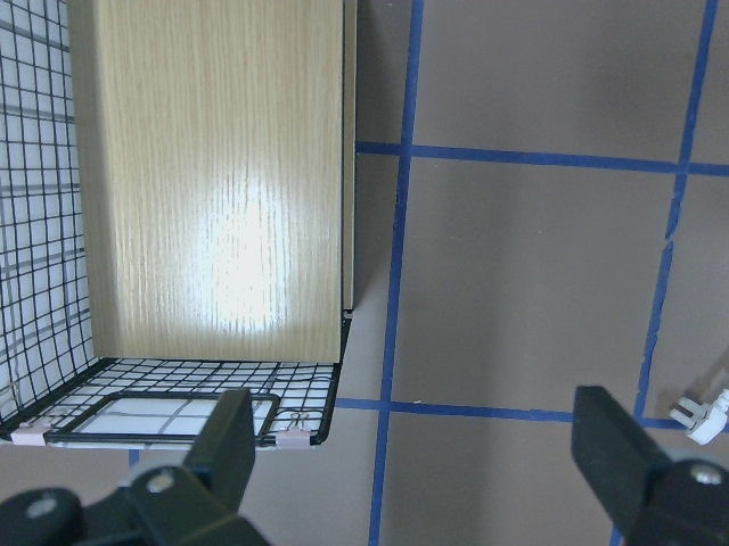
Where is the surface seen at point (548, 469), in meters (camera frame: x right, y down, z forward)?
(0.168, 0.186, 0.495)

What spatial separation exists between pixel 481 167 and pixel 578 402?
350mm

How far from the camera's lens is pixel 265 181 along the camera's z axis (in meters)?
0.414

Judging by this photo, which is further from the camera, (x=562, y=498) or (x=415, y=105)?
(x=562, y=498)

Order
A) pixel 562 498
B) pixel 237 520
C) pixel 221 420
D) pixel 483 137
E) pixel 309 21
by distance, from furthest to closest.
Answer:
pixel 562 498
pixel 483 137
pixel 309 21
pixel 221 420
pixel 237 520

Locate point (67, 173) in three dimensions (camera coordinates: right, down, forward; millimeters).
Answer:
(-248, -81, 433)

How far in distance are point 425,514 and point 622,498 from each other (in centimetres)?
42.5

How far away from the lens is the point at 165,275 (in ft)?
1.379

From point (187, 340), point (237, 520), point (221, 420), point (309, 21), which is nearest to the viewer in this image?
point (237, 520)

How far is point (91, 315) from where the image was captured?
434 mm

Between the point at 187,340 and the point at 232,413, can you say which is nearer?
the point at 232,413

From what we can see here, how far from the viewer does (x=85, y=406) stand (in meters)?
0.381

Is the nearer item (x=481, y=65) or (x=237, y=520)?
(x=237, y=520)

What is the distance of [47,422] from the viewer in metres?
0.356

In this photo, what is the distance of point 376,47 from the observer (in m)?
0.449

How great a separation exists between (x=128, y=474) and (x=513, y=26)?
52.3 centimetres

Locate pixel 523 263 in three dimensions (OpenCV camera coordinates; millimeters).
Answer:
(138, -8, 474)

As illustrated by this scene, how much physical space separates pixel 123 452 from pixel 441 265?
1.123ft

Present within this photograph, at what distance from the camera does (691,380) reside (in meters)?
0.484

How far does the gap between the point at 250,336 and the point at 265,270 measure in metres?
0.057

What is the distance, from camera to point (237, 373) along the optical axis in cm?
43.1

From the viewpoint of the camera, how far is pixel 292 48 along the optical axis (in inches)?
15.91
